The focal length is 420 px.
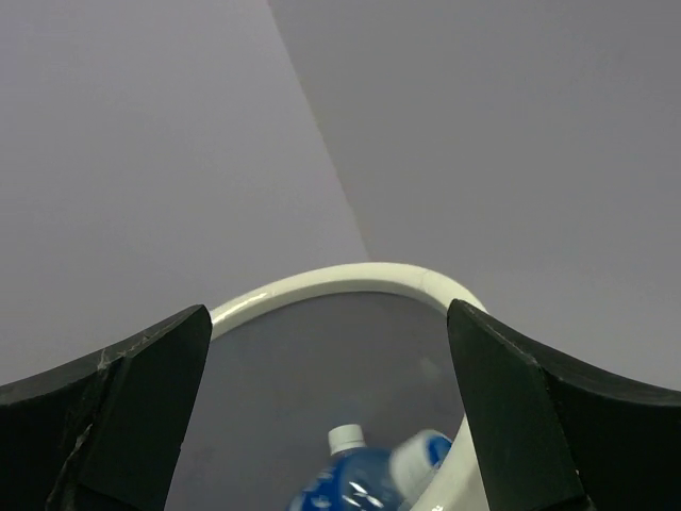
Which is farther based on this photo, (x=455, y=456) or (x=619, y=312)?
(x=619, y=312)

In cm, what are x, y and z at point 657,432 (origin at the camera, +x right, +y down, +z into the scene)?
(3.7, 2.1, 4.9)

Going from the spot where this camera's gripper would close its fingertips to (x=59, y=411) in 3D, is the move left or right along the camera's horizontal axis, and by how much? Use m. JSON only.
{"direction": "left", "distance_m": 0.043}

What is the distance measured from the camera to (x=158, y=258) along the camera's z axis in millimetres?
432

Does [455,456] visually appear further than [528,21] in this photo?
No

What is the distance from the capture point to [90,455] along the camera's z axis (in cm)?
8.0

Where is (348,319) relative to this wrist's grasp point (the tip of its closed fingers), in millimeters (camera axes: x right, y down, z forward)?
(10, 29, 181)

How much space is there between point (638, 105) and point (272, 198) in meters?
0.369

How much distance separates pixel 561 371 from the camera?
0.273 ft

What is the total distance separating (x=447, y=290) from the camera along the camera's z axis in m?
0.247

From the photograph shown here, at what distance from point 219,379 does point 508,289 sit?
0.316 meters

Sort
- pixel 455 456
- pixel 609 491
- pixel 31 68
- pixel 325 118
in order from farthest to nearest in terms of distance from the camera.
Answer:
pixel 325 118, pixel 31 68, pixel 455 456, pixel 609 491

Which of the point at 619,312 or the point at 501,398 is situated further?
the point at 619,312

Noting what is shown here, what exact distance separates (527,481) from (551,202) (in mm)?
344

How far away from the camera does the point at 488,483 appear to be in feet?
0.358

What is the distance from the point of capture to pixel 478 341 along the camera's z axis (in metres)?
0.115

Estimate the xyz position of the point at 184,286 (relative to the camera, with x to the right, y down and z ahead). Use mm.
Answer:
(-170, 30, 451)

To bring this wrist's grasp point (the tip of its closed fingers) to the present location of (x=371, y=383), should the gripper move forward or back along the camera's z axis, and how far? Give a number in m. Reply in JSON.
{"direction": "forward", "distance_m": 0.194}

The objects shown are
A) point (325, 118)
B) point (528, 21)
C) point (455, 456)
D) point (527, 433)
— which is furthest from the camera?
point (325, 118)

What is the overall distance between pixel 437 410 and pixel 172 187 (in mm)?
334

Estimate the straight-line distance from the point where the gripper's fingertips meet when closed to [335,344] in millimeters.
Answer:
199

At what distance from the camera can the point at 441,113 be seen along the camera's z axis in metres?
0.413

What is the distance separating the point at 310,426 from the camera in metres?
0.363

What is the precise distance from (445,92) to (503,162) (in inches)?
3.41

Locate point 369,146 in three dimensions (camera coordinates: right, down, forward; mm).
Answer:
(32, -134, 502)

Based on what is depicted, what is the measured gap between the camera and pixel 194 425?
315mm

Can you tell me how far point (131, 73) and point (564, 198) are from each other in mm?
420
